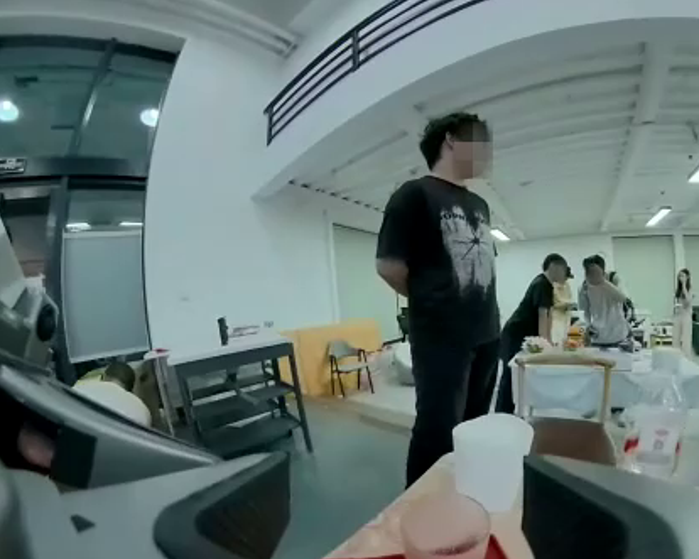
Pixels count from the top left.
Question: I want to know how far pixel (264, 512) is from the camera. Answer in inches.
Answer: 2.2 inches

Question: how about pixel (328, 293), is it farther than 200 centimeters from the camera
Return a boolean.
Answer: True

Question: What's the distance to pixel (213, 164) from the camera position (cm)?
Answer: 272.9 centimeters

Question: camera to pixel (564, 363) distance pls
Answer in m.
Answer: 0.722 meters

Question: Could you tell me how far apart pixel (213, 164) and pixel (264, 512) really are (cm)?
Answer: 334.7 centimeters

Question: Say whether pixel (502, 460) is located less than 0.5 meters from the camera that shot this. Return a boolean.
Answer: True

